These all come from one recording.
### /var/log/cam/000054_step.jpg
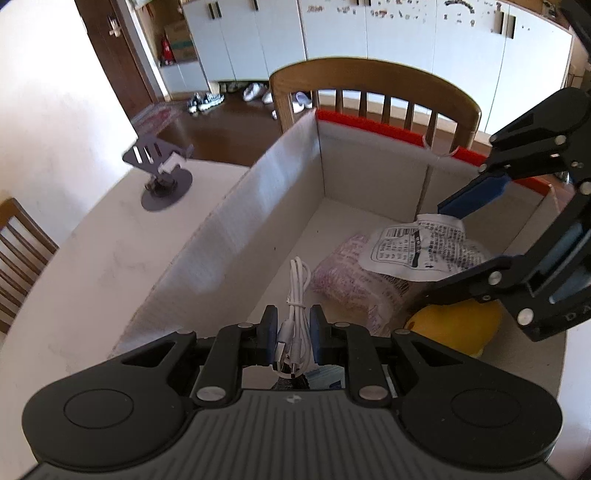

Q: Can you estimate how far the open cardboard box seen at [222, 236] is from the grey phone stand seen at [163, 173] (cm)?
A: around 18.8 centimetres
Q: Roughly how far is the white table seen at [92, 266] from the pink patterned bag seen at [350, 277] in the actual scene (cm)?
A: around 32.7 centimetres
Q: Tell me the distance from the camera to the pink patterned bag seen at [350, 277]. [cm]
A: around 19.2 centimetres
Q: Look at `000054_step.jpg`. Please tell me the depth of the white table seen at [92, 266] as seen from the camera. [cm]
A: around 30.0 centimetres
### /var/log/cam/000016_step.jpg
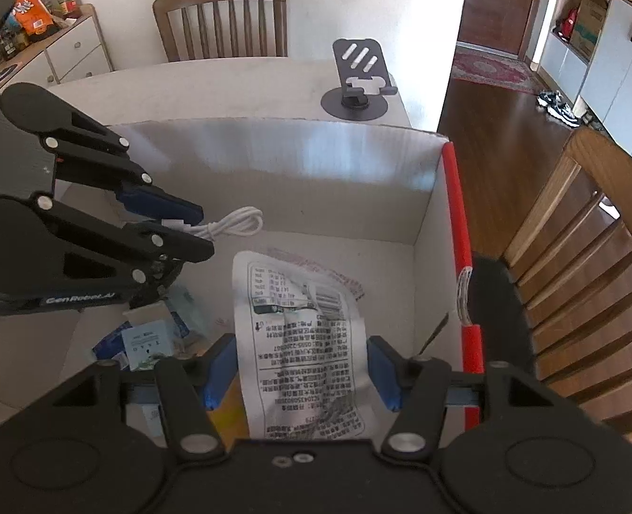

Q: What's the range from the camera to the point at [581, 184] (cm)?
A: around 143.4 centimetres
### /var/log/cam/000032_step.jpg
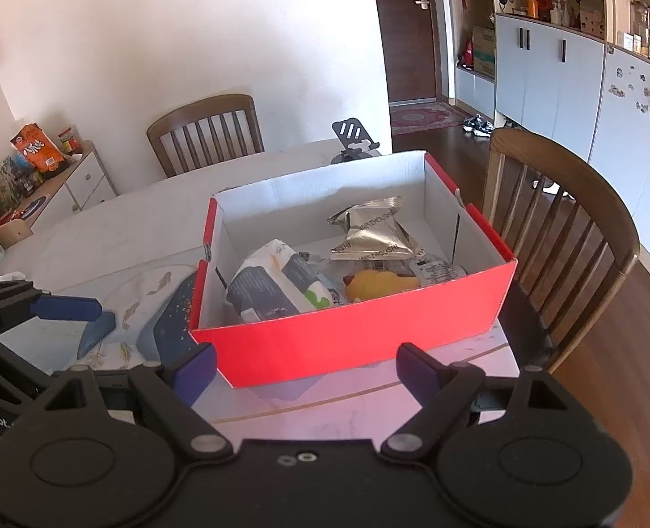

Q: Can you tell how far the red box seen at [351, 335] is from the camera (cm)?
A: around 27.5 centimetres
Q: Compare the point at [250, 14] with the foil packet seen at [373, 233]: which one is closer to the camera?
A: the foil packet seen at [373, 233]
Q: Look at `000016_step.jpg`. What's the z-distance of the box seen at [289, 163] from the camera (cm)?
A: around 23.4 centimetres
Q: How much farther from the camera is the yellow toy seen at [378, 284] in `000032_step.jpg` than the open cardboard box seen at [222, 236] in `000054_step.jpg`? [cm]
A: 13.8 centimetres
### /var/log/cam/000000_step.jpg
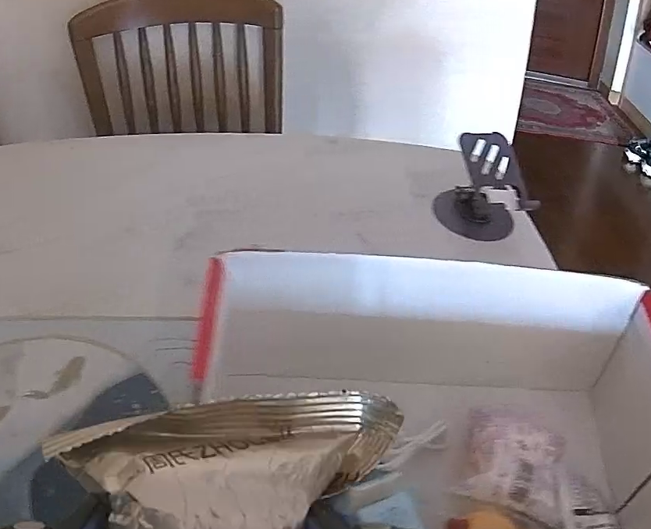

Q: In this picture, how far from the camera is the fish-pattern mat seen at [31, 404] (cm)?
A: around 37.2 centimetres
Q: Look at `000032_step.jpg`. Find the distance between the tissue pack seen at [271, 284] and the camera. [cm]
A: around 32.4 centimetres
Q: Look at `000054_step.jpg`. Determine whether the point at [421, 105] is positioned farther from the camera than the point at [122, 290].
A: yes
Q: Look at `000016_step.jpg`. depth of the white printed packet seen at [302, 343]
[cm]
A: around 14.4 centimetres
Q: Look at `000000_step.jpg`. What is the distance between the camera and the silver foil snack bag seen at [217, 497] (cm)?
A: around 11.6 centimetres
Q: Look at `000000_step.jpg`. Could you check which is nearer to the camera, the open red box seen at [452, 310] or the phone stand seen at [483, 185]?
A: the open red box
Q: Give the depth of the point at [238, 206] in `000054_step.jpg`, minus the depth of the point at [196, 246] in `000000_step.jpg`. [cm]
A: -33.5 centimetres
